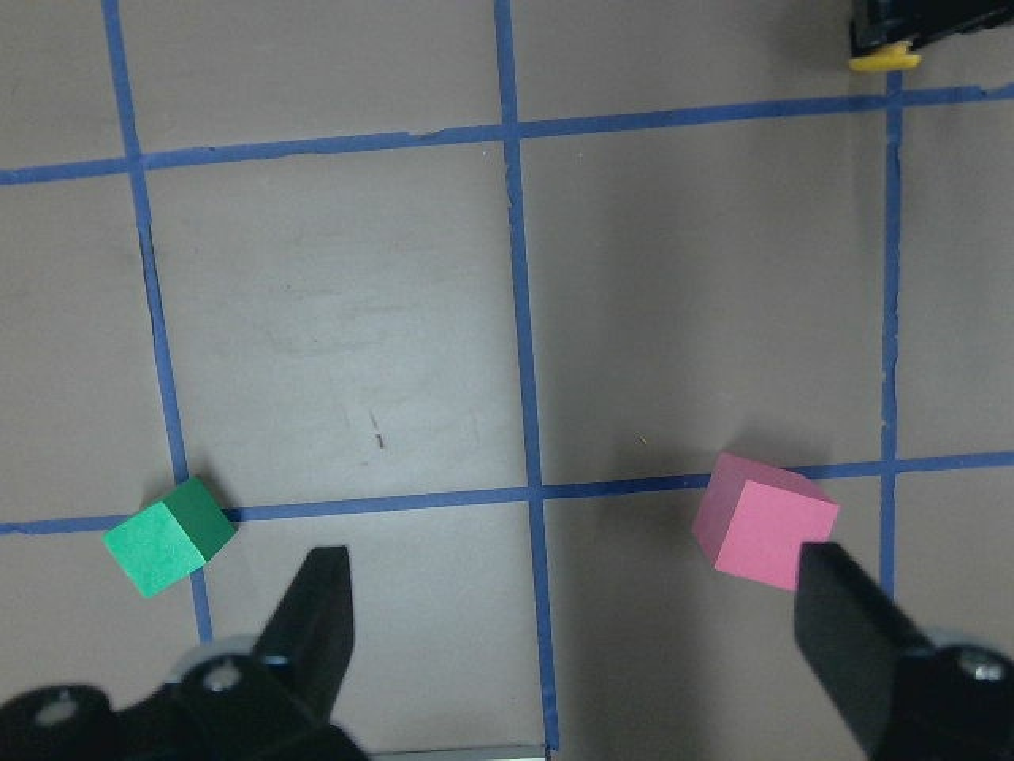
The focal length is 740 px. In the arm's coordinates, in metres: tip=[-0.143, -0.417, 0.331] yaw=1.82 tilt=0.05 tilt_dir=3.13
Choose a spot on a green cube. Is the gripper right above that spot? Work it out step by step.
Green cube: at (163, 543)
Going straight down, the gripper lands at: (542, 359)
Gap right in the image: about -0.234 m
Gap up in the image: about -0.102 m
Image right, in the arm's axes = (cos(yaw), sin(yaw)) = (cos(1.82), sin(1.82)) = (-0.247, 0.969)
Image up, in the arm's axes = (-sin(yaw), cos(yaw)) = (-0.969, -0.247)
Move = gap right * image right + gap up * image up = -0.234 * (-0.247, 0.969) + (-0.102) * (-0.969, -0.247) = (0.157, -0.202) m
Goal = tip + move = (-0.143, -0.417) + (0.157, -0.202) = (0.014, -0.619) m
Length of the move = sqrt(0.157^2 + (-0.202)^2) = 0.256 m
Lined up (within 0.02 m)? 0.256 >= 0.02, so no
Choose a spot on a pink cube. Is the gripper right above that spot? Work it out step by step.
Pink cube: at (758, 514)
Going straight down, the gripper lands at: (542, 359)
Gap right in the image: about 0.125 m
Gap up in the image: about -0.088 m
Image right, in the arm's axes = (cos(yaw), sin(yaw)) = (cos(1.82), sin(1.82)) = (-0.247, 0.969)
Image up, in the arm's axes = (-sin(yaw), cos(yaw)) = (-0.969, -0.247)
Move = gap right * image right + gap up * image up = 0.125 * (-0.247, 0.969) + (-0.088) * (-0.969, -0.247) = (0.054, 0.143) m
Goal = tip + move = (-0.143, -0.417) + (0.054, 0.143) = (-0.089, -0.274) m
Length of the move = sqrt(0.054^2 + 0.143^2) = 0.153 m
Lined up (within 0.02 m)? 0.153 >= 0.02, so no
